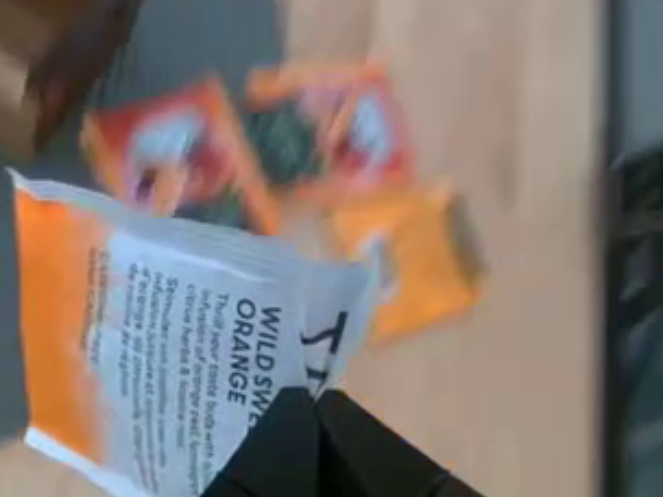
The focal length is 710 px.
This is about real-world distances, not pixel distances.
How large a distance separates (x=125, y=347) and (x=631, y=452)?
0.342 meters

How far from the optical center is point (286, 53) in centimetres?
34.8

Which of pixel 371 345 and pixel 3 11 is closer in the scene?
pixel 3 11

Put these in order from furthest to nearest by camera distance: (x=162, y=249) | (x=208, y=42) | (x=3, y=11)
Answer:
(x=208, y=42) → (x=3, y=11) → (x=162, y=249)

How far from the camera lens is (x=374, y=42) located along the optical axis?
0.374 metres

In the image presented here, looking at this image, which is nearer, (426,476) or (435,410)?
(426,476)

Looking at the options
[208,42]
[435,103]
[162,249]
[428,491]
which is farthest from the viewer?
[435,103]

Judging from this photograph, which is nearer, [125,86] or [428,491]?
[428,491]

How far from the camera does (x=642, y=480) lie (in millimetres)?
385

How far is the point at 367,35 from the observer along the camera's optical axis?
1.224 ft

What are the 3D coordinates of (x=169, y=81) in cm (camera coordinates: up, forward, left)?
(7.4, 31.6, 7.3)

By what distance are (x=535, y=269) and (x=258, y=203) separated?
158 millimetres

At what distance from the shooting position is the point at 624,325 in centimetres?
40.0

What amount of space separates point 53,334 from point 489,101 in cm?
31.8

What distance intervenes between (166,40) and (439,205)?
0.505ft

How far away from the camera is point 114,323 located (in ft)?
0.395

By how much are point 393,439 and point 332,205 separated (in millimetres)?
254

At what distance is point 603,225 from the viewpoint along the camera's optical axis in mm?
413

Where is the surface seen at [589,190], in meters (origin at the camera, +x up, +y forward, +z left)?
(0.031, 0.417, -0.143)

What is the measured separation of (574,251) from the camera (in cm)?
40.2

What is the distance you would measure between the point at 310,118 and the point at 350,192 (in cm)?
4.0

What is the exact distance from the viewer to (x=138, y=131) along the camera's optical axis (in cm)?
29.9

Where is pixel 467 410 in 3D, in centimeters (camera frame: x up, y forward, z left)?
(-7.9, 34.7, -6.5)
